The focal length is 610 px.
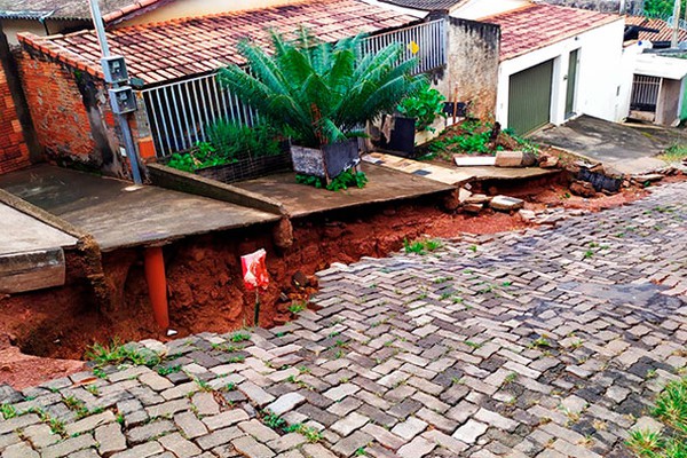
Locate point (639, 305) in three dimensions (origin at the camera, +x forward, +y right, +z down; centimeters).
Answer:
(696, 336, 86)

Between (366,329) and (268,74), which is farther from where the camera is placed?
(268,74)

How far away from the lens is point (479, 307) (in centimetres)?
685

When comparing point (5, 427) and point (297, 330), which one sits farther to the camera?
point (297, 330)

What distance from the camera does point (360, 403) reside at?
198 inches

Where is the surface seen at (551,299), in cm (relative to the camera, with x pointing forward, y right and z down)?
(715, 242, 82)

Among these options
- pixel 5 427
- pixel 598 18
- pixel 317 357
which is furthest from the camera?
pixel 598 18

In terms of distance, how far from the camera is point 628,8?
31.4 metres

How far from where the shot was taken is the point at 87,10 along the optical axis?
1113 centimetres

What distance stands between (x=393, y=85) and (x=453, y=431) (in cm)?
651

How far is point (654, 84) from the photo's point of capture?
22281 millimetres

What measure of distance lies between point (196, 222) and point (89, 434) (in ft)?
11.7

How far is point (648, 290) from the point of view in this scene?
24.2ft

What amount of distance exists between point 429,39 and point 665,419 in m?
10.5

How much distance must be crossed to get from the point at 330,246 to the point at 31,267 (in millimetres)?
4231

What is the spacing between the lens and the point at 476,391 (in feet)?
17.3

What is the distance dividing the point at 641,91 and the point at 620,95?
4.62 ft

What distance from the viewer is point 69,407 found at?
461 centimetres

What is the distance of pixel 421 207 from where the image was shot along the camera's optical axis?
416 inches

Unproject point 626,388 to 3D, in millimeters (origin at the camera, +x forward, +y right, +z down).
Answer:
(5438, 2514, 1417)

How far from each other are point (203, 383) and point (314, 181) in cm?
564

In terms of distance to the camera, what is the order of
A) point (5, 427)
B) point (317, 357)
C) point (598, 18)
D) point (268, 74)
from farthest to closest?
point (598, 18), point (268, 74), point (317, 357), point (5, 427)
